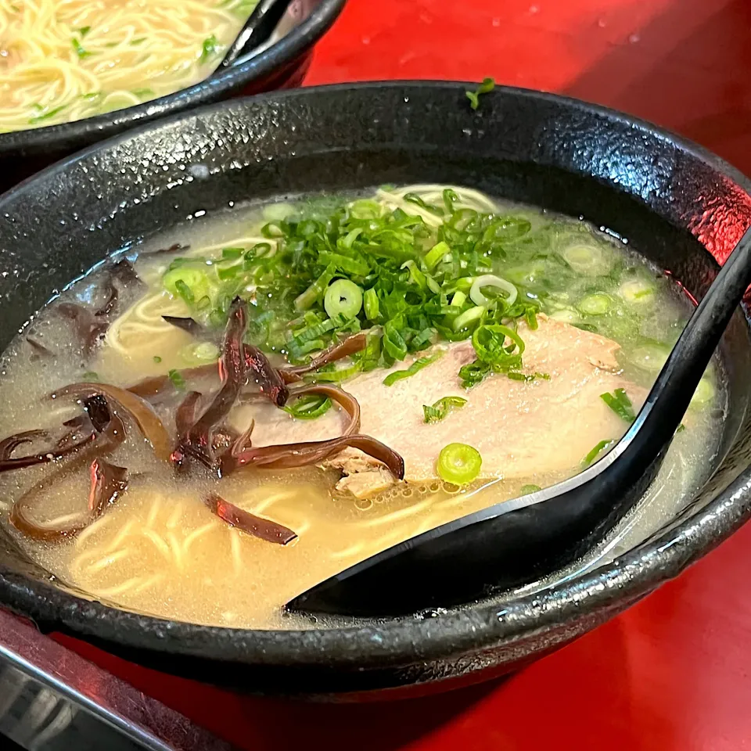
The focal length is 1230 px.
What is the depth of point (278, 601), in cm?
26.2
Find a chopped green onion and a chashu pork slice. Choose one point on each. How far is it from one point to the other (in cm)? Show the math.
Chopped green onion: pixel (411, 368), depth ~ 30.5 cm
Chashu pork slice: pixel (486, 415), depth ~ 29.4 cm
Gap across the image ~ 2.1 cm
Depth gap = 30.5 - 29.4 = 1.1 cm
Straight-line distance = sqrt(gap across the image**2 + depth gap**2) = sqrt(2.1**2 + 1.1**2) = 2.4 cm
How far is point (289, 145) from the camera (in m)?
0.345
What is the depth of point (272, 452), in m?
0.284
